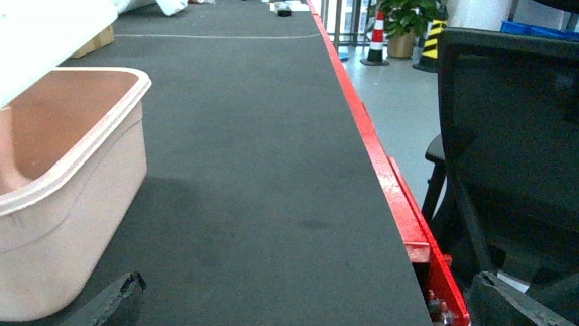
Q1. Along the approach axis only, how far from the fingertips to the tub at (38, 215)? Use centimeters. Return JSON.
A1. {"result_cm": 16.6}

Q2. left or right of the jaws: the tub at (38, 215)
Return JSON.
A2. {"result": "left"}

